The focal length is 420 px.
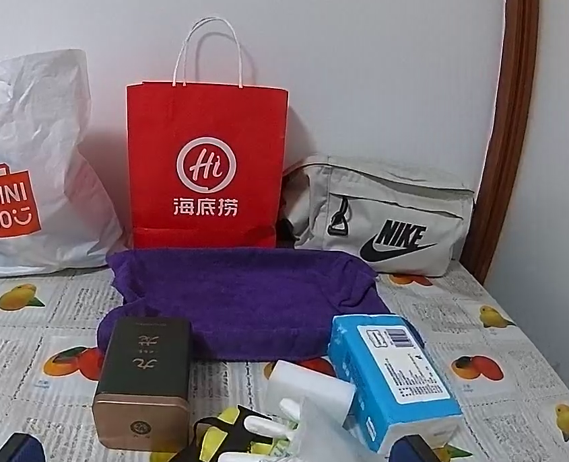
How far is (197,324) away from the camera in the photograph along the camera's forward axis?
1.594 ft

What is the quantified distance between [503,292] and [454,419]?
1.939ft

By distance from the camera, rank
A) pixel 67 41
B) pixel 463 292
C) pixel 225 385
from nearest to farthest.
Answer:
1. pixel 225 385
2. pixel 67 41
3. pixel 463 292

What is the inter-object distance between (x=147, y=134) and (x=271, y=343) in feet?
1.125

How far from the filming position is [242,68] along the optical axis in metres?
0.673

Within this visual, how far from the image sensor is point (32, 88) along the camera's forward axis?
431 mm

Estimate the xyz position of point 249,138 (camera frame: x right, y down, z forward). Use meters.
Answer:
(-0.047, -0.136, 0.593)

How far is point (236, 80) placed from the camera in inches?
26.73

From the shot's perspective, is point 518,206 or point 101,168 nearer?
point 101,168

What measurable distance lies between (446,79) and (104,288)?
74.1cm

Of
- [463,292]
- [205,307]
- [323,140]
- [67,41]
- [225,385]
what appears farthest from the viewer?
[323,140]

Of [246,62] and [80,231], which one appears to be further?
[246,62]

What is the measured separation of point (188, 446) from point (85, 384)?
13.8 centimetres

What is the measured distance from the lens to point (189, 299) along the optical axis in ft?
1.758

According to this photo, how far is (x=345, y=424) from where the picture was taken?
1.215 ft

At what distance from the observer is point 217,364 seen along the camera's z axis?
1.414 feet

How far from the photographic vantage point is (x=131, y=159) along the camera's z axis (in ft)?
1.888

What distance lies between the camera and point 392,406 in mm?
335

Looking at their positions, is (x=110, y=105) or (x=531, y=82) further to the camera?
(x=531, y=82)

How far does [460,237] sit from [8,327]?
0.743m

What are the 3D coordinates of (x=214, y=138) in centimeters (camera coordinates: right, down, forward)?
(-9.6, -13.6, 58.3)

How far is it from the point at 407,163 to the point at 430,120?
0.106 metres

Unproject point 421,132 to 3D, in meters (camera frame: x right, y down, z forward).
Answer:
(0.278, -0.207, 0.795)
